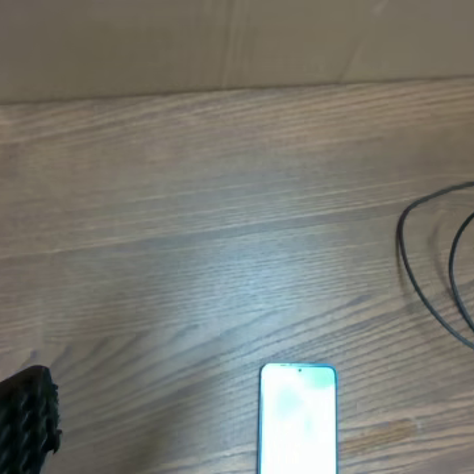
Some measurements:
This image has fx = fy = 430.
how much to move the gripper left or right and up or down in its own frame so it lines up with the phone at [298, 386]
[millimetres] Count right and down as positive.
34, 240
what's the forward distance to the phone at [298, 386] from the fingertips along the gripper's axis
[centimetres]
23.9
